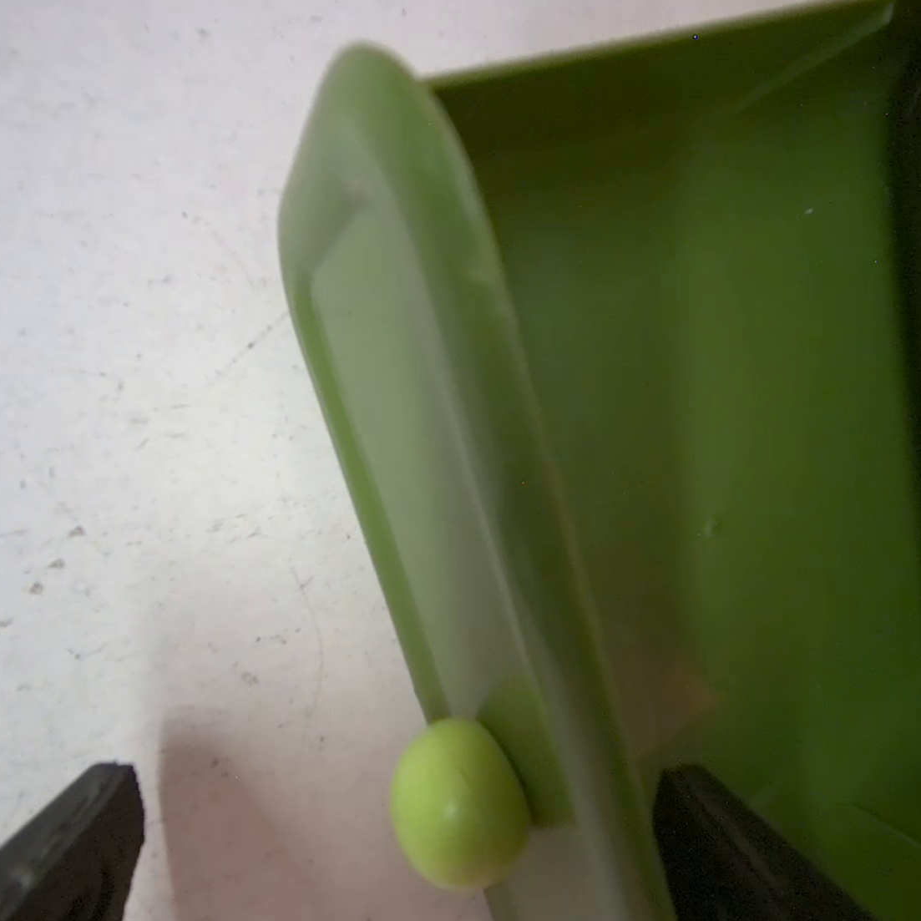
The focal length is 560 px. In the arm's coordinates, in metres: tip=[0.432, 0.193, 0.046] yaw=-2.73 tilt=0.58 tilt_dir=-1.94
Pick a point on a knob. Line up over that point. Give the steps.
Knob: pixel (456, 802)
Where the gripper would land: (418, 801)
Gap right in the picture ~ 0.004 m
Gap up in the picture ~ 0.004 m
Picture right, in the arm's axes = (cos(yaw), sin(yaw)) = (cos(-2.73), sin(-2.73)) = (-0.916, -0.400)
Picture up, in the arm's axes = (-sin(yaw), cos(yaw)) = (0.400, -0.916)
Move = gap right * picture right + gap up * picture up = 0.004 * (-0.916, -0.400) + 0.004 * (0.400, -0.916) = (-0.002, -0.005) m
Target = tip + move = (0.432, 0.193) + (-0.002, -0.005) = (0.430, 0.188) m
Distance to move = sqrt((-0.002)**2 + (-0.005)**2) = 0.005 m
Lined up before the move (within 0.02 m)? 0.005 < 0.02, so yes
